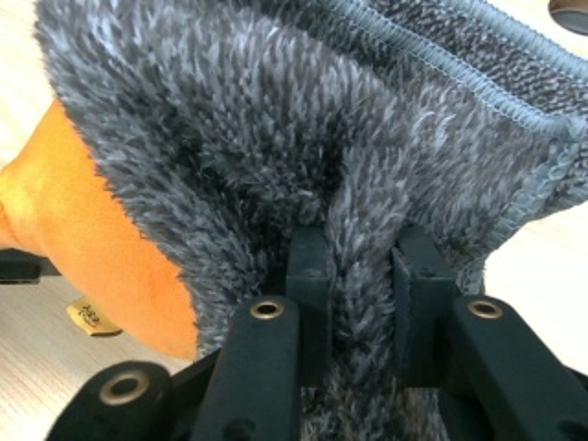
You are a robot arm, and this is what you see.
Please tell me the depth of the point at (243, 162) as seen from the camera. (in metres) 0.084 m.
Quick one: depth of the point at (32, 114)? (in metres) 0.272 m.
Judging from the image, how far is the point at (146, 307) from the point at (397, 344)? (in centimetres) 6.2 cm.
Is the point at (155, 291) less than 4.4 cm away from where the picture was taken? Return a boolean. False
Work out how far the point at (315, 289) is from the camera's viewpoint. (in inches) 2.9 in.
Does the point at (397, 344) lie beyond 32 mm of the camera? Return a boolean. True
